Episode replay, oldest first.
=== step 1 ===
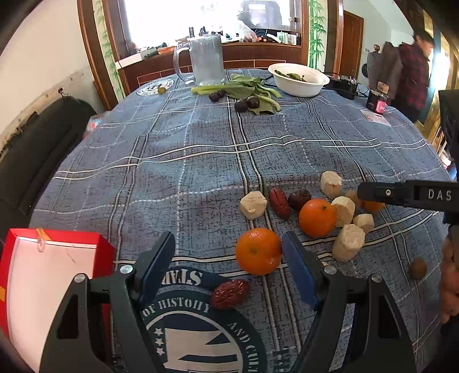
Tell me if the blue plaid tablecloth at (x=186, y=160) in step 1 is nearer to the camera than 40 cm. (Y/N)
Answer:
Y.
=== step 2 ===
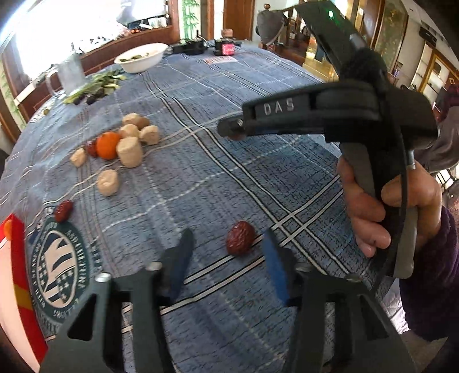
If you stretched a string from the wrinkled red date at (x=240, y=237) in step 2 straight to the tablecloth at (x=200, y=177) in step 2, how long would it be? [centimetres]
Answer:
7.1 cm.
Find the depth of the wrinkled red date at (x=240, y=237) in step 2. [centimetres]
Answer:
12.3 cm.
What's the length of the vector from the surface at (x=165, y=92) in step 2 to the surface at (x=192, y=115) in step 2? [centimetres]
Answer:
10.8 cm.
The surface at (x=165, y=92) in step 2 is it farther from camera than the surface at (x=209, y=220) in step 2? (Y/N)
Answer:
Y.
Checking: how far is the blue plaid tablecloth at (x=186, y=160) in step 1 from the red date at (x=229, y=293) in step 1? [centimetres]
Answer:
16.1 cm.
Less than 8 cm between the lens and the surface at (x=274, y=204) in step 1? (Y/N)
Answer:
N.
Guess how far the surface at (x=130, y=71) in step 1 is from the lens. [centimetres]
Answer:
84.8 cm.
